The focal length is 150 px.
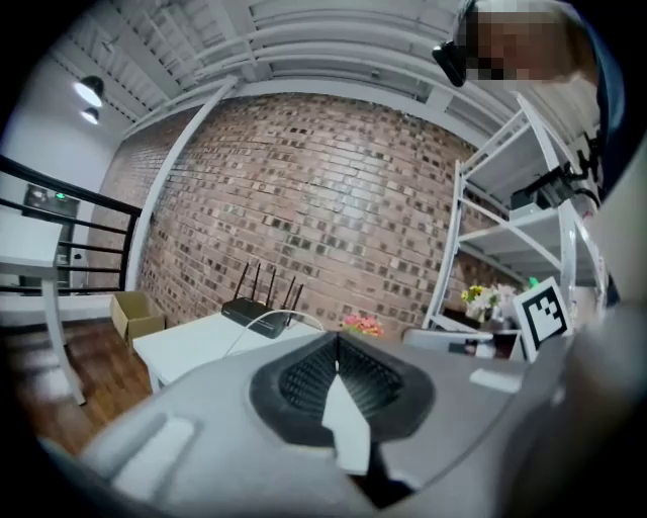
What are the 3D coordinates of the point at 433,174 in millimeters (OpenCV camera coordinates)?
(627, -500, 743)

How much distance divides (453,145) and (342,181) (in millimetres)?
896

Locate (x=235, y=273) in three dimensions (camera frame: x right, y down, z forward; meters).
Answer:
(-0.522, 0.090, 0.771)

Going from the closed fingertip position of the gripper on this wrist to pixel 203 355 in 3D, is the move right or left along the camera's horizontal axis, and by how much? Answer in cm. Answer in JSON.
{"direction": "left", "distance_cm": 32.1}

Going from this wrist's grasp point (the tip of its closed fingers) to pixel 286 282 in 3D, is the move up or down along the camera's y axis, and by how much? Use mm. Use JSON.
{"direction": "down", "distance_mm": 74}

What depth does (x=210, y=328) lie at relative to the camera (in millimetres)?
393

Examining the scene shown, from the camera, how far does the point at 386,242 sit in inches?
28.92

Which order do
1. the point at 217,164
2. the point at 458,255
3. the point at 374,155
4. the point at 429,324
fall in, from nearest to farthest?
the point at 429,324, the point at 458,255, the point at 374,155, the point at 217,164

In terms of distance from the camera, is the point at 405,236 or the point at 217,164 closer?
the point at 405,236

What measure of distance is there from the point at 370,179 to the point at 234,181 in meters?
0.83

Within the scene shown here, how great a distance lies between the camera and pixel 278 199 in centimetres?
78.8

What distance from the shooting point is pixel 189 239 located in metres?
0.81

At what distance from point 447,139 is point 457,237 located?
76.8cm

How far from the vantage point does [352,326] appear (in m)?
0.54

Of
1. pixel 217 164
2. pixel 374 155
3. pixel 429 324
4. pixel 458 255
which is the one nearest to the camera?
pixel 429 324

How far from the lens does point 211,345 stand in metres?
0.33

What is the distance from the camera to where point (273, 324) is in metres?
0.52

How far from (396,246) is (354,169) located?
0.48m

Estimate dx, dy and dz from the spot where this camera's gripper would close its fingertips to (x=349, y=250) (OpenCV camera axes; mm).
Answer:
(94, -89, 634)

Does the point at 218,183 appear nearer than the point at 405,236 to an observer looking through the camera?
No

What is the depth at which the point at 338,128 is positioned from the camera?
0.80m

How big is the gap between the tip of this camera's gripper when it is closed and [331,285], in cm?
63.2

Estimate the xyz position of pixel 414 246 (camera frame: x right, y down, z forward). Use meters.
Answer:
(0.444, -0.058, 0.723)

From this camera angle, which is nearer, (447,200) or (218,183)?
(447,200)

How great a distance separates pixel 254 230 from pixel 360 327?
2.337ft

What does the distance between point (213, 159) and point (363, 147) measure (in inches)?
41.54

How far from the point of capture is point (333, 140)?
2.610 ft
